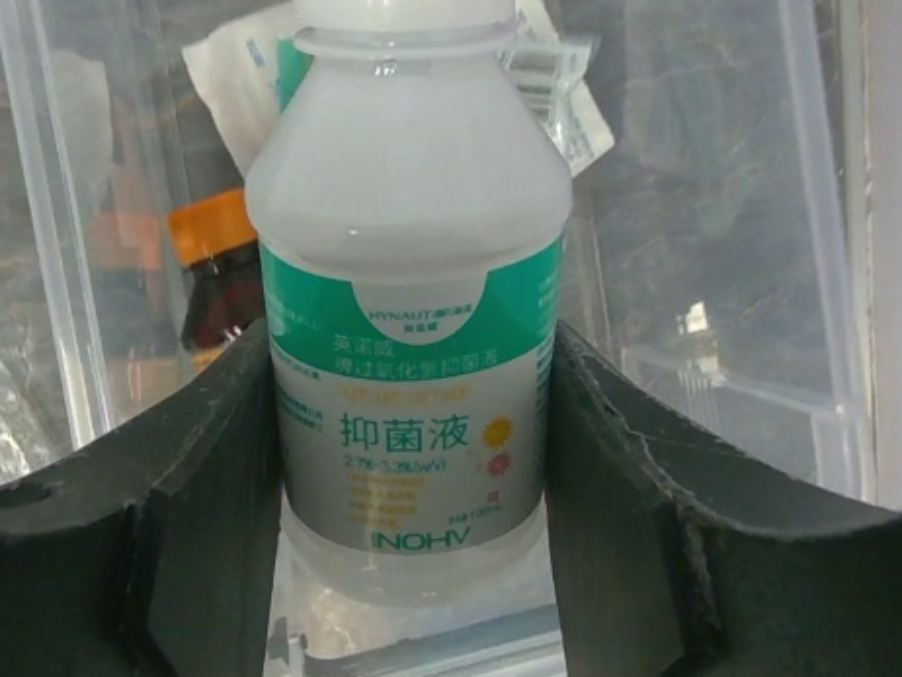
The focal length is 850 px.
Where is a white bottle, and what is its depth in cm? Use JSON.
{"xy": [407, 174], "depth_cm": 10.2}
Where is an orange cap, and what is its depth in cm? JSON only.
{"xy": [211, 229], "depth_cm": 24.2}
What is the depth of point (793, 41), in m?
0.184
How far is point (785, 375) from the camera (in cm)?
20.9
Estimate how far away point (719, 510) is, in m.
0.068
